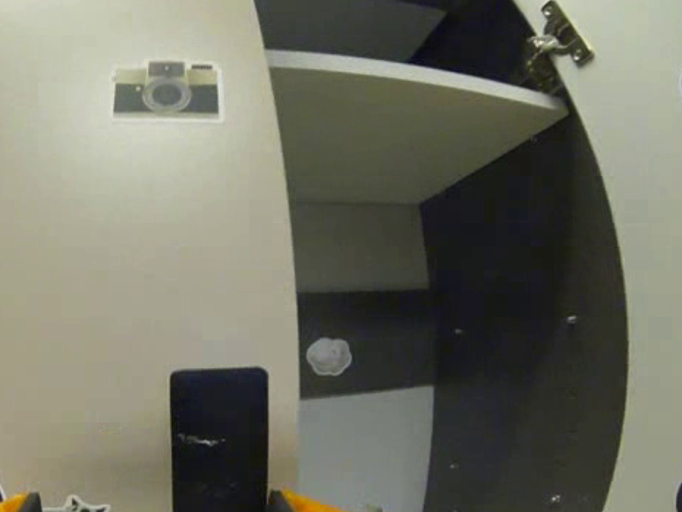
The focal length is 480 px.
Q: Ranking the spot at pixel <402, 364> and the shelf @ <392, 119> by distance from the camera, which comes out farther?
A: Probably the spot at pixel <402, 364>.
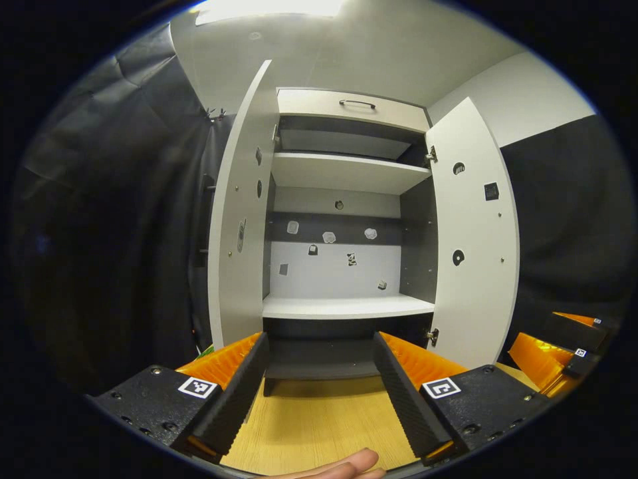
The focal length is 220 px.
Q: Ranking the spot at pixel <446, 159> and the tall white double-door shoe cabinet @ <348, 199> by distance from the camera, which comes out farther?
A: Probably the tall white double-door shoe cabinet @ <348, 199>.
